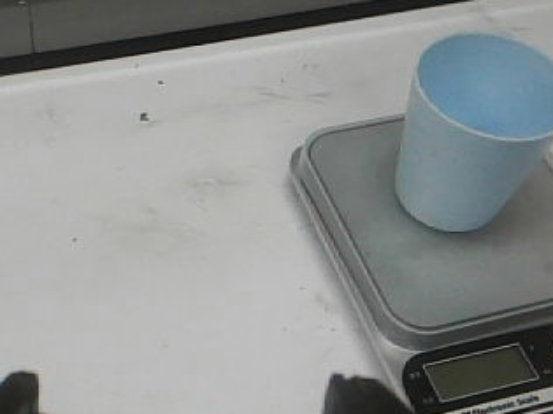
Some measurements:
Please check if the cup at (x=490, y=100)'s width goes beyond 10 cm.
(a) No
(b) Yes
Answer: (a)
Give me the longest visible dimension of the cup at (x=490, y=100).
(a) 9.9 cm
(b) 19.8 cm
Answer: (a)
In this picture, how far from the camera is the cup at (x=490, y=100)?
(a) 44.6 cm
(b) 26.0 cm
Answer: (a)
